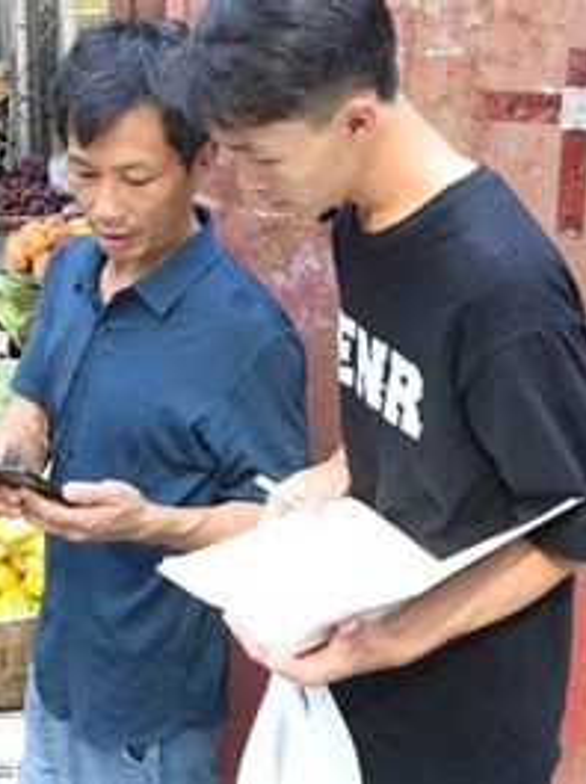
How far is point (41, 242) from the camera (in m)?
4.355
